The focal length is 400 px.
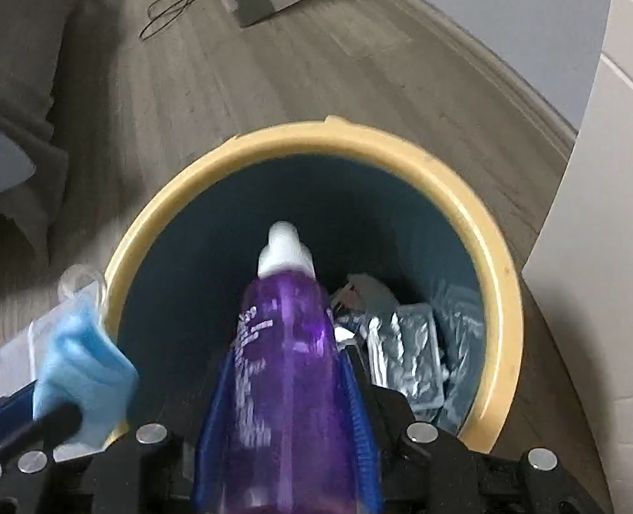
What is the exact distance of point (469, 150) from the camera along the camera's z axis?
50.8 centimetres

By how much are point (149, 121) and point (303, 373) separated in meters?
0.804

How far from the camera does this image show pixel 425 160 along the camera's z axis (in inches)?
8.32

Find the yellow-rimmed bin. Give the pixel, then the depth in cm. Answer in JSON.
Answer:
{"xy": [503, 293], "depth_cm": 17.1}

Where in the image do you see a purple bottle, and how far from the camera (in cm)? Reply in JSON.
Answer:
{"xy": [289, 391], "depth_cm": 9.6}

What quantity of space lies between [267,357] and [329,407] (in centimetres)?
2.1

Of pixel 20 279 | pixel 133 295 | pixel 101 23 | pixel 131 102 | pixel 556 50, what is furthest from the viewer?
pixel 101 23

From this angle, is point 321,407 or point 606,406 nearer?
point 321,407

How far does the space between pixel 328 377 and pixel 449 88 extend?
57.9 cm

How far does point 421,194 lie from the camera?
0.221 m

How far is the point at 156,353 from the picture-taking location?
272 mm

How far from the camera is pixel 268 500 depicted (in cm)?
7.5

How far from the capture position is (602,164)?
190mm

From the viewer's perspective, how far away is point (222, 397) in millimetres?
94

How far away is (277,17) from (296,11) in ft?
0.141

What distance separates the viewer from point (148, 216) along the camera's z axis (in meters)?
0.259

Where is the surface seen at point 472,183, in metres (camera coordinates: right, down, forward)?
(0.204, -0.095, 0.488)

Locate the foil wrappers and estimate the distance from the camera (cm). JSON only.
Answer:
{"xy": [406, 352], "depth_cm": 34.7}

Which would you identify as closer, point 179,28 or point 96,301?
point 96,301

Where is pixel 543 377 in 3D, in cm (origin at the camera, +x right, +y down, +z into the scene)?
(24.9, 12.8, 36.9)
